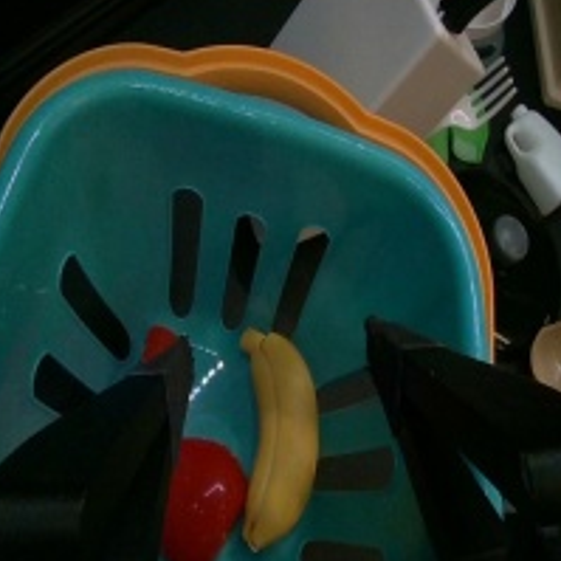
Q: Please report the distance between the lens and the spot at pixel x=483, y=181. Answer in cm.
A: 33.8 cm
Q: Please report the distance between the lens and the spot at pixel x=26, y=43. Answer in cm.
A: 33.7 cm
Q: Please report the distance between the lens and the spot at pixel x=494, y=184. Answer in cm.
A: 34.0 cm
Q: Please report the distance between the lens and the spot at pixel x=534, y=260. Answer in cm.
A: 32.7 cm
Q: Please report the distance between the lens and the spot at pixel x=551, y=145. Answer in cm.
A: 33.7 cm
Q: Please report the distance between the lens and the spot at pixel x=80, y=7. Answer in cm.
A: 35.2 cm
